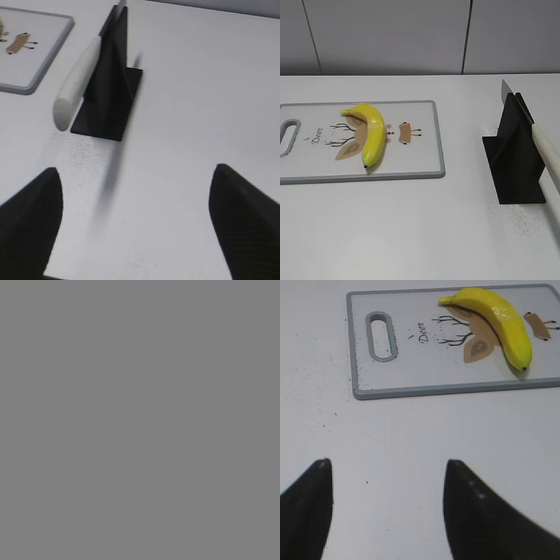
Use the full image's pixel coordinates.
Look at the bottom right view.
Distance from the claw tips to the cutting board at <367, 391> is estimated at 30.6 centimeters.
